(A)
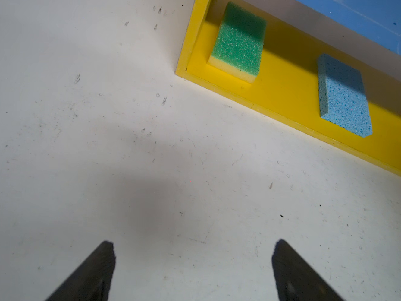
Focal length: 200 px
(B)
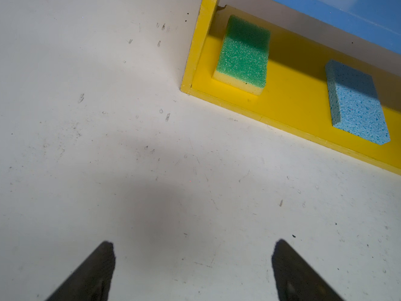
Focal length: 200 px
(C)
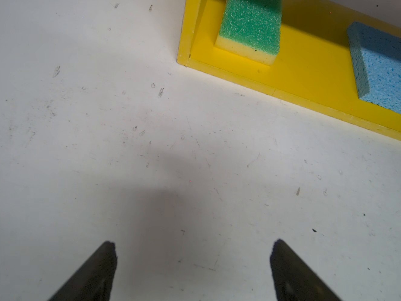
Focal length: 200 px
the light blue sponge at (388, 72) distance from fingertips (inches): 12.0
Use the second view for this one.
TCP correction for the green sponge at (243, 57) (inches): right by 2.7, up by 2.0
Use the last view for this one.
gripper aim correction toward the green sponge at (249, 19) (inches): right by 2.5, up by 3.6
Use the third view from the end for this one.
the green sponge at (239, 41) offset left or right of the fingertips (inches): right by 2.5
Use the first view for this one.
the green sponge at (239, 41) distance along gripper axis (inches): 9.5
